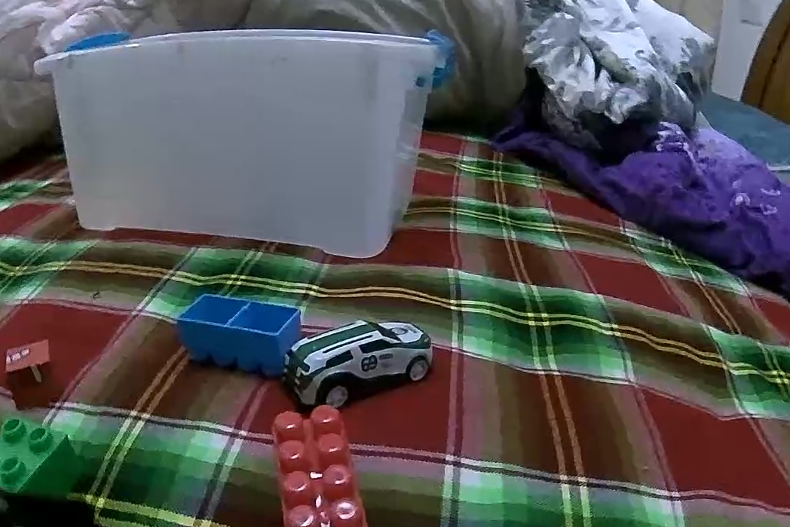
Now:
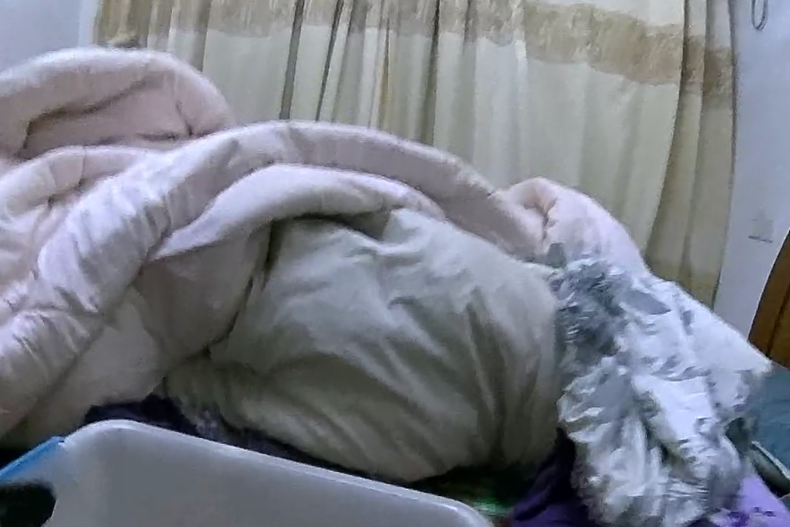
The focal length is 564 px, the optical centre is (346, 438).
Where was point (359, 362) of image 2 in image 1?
[352, 14]
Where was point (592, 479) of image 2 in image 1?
[550, 87]
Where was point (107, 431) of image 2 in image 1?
[159, 38]
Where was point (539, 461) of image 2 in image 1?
[515, 99]
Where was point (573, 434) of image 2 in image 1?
[533, 62]
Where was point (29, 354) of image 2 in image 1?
[84, 36]
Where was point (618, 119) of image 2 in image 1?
out of view
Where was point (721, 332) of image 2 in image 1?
[665, 13]
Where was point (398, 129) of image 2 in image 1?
out of view
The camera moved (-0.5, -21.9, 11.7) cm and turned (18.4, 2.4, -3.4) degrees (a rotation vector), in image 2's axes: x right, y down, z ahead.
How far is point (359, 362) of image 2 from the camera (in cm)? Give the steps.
In image 1: (352, 14)
Lens distortion: too large to triangulate
Depth by eye ≈ 49.3 cm
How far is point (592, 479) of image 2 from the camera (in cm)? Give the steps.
In image 1: (550, 87)
Lens distortion: too large to triangulate
Depth by eye ≈ 45.4 cm
